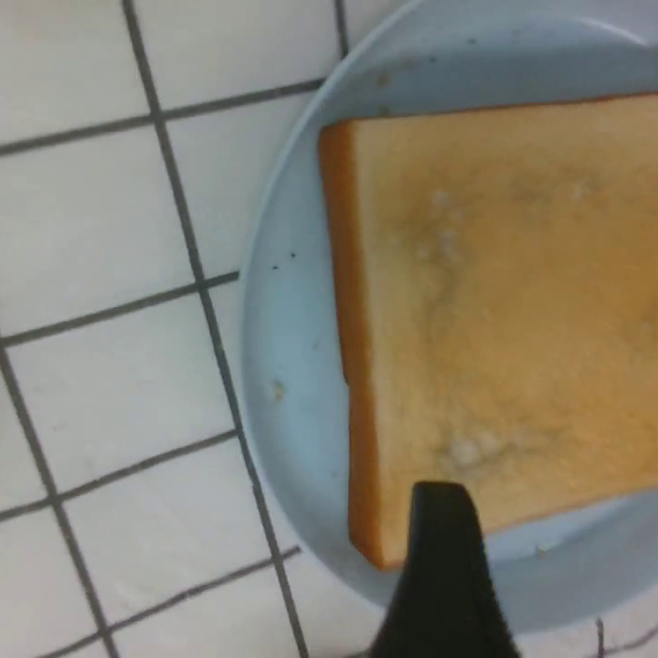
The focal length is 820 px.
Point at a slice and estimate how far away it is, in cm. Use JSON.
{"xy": [524, 216], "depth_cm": 22.0}
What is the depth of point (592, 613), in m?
0.253
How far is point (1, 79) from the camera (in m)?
0.183
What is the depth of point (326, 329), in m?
0.224
